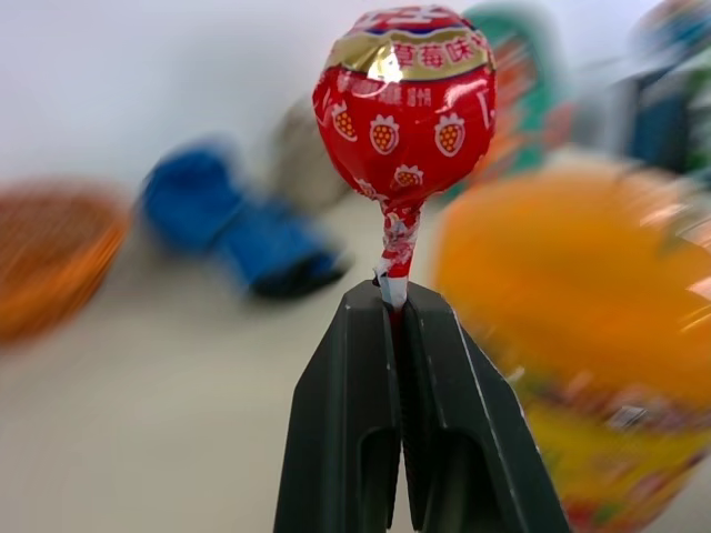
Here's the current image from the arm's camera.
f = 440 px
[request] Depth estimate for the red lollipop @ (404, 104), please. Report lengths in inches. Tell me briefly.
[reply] In camera coordinates, the red lollipop @ (404, 104) has a depth of 2.9 in.
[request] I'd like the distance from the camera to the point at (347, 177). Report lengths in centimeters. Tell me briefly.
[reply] Relative to the camera, the point at (347, 177) sits at a depth of 8.4 cm.
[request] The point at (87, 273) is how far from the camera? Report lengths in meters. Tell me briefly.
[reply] The camera is separated from the point at (87, 273) by 0.365 m.
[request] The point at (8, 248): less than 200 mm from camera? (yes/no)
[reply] no
